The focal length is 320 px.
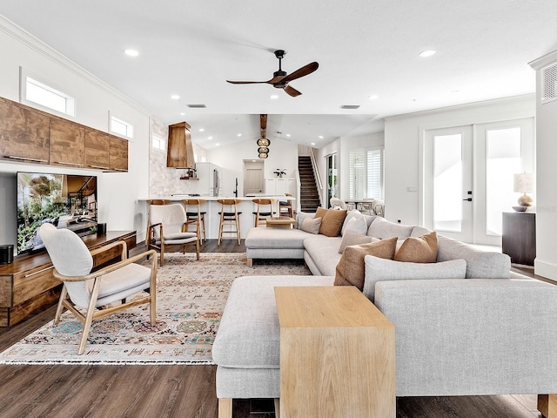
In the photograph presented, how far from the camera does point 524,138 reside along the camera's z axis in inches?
224

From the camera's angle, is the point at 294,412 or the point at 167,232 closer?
the point at 294,412

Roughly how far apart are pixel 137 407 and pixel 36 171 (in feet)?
9.60

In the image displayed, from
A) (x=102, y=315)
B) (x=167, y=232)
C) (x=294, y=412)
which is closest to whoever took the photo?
(x=294, y=412)

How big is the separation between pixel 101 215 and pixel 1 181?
78.2 inches

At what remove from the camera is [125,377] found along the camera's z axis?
1924 millimetres

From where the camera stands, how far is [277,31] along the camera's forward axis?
329 centimetres

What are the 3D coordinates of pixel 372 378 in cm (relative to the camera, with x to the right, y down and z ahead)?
(38, 68, 128)

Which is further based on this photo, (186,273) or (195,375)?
(186,273)

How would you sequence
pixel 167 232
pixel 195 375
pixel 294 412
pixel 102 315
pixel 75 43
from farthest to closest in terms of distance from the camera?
pixel 167 232
pixel 75 43
pixel 102 315
pixel 195 375
pixel 294 412

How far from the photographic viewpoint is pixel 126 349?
7.34 ft

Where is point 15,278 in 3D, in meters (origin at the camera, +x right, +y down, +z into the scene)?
(-2.09, 0.55, 2.53)

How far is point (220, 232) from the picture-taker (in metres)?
6.84

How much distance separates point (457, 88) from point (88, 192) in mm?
5760

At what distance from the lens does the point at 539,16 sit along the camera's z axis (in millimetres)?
3006

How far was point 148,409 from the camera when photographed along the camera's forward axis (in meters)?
1.64

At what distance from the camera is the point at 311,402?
127 cm

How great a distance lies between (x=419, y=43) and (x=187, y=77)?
10.2 ft

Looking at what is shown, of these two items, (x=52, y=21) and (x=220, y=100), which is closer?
(x=52, y=21)

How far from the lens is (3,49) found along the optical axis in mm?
3137

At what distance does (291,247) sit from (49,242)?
2965mm

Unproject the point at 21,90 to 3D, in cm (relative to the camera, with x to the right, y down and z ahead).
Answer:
(-270, -125, 335)

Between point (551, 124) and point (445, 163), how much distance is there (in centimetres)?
266
